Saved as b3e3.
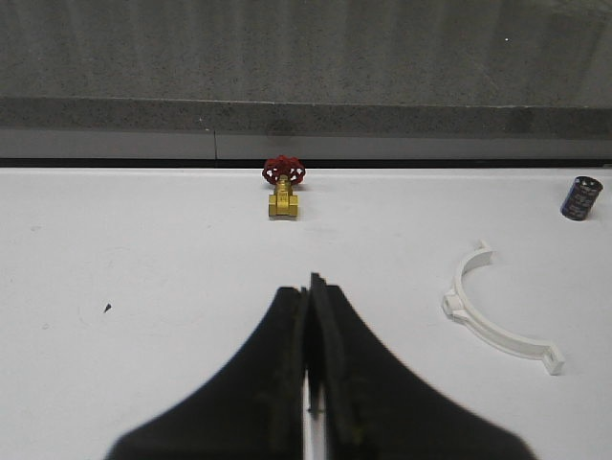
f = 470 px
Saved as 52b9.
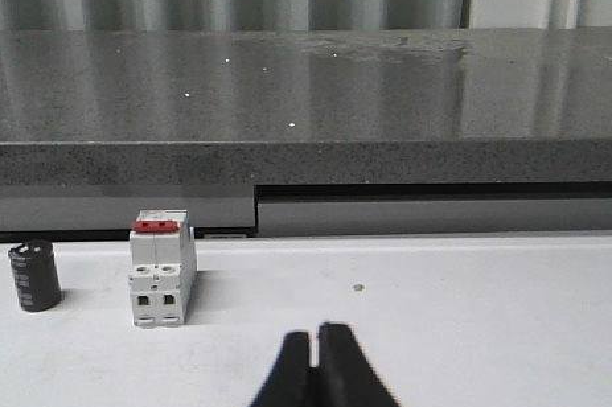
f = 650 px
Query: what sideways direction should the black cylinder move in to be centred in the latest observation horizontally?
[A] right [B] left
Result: A
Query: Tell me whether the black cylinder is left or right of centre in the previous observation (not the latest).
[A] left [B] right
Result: B
